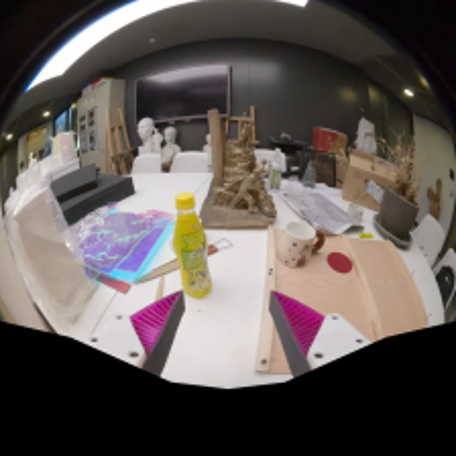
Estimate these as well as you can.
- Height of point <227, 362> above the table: 0 inches
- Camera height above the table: 13 inches
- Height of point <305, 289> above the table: 0 inches
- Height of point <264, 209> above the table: 2 inches
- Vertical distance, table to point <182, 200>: 9 inches
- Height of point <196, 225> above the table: 7 inches
